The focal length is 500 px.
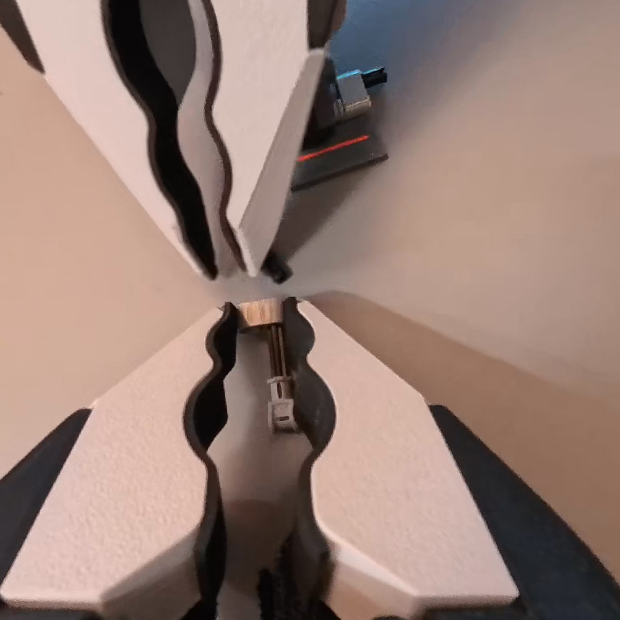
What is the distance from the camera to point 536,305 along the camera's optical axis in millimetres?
147

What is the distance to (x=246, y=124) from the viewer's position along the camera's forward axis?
0.377 feet

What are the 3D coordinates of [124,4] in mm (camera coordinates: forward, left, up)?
(111, 40, 64)

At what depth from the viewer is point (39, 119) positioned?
19.0 centimetres

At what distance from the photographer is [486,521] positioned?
0.237 feet

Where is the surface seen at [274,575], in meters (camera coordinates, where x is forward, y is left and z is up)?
(0.130, 0.010, -0.074)

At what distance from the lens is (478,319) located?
0.15 metres

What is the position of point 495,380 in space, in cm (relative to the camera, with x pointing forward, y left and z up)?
(14.1, -5.0, -2.1)

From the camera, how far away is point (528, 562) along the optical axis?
0.219ft

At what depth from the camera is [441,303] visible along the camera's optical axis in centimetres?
15.0

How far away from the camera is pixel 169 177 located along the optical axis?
129 millimetres

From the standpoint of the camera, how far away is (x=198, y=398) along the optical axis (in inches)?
3.70

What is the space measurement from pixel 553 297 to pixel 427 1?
109mm
